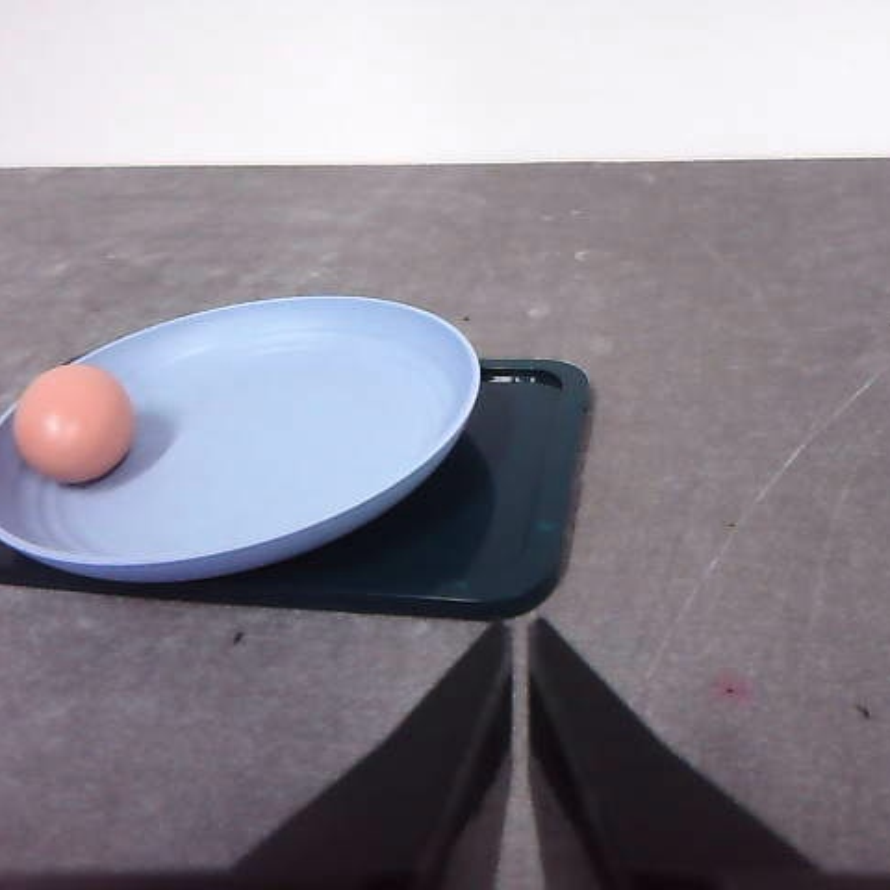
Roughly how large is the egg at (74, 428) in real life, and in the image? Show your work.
Real size ≈ 5.0 cm
Edge pixels: (74, 364), (74, 484)
Apparent size = 484 - 364 = 120 px
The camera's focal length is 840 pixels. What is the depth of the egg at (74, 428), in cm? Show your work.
Depth = focal length * real size / apparent size = 840 * 5.0 / 120 = 35.0 cm
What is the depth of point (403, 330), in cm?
39.6
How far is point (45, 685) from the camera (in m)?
0.266
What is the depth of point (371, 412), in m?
0.368
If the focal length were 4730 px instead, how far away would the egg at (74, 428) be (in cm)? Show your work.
Depth = focal length * real size / apparent size = 4730 * 5.0 / 120 = 197.1 cm
